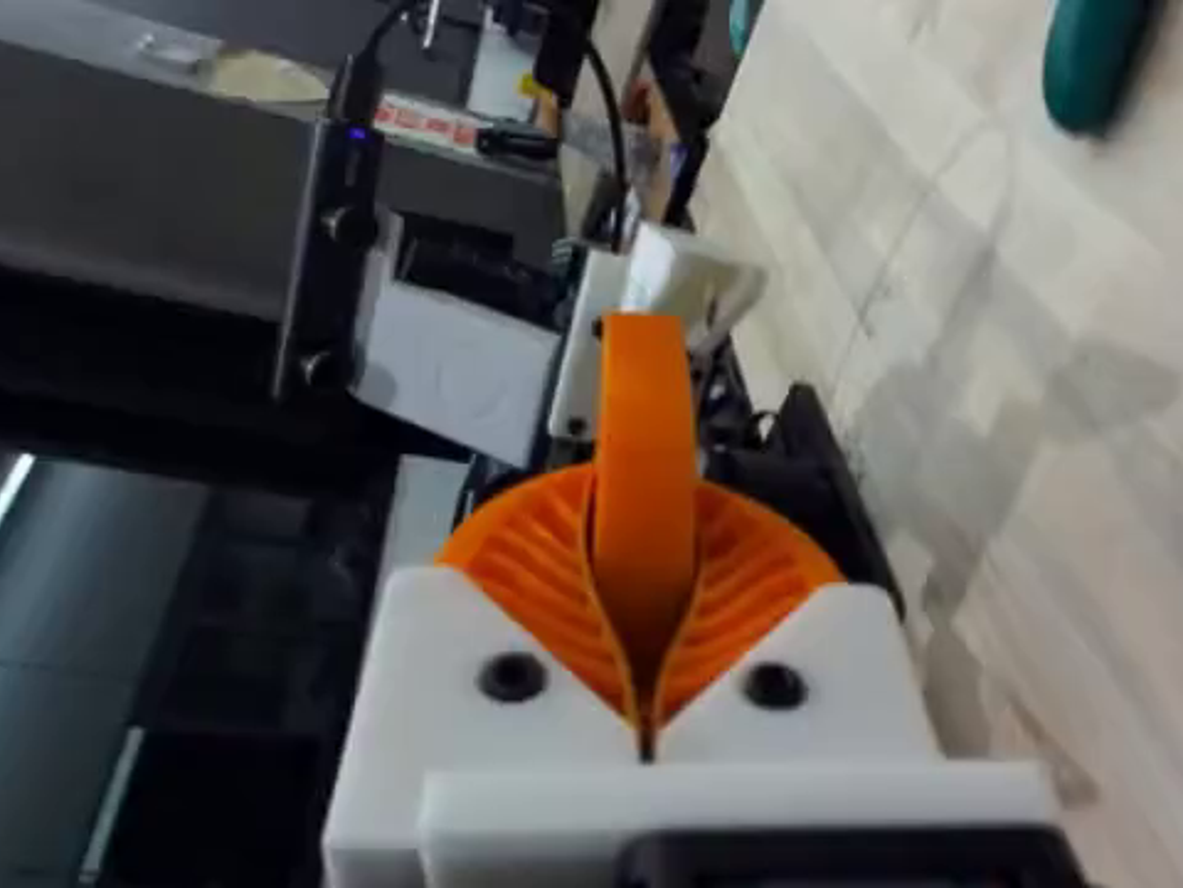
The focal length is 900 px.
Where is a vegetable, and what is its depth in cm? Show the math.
Pixel: (1095, 57)
Edges: (1043, 53), (1132, 71)
Size in the image = √((1132 - 1043)² + (71 - 53)²) = 91 px
True size ≈ 3.4 cm
Depth = focal length · true size / size in the image = 900 · 3.4 / 91 = 33.6 cm
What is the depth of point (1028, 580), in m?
0.355
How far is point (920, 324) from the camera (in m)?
0.470
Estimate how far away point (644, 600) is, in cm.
16.4
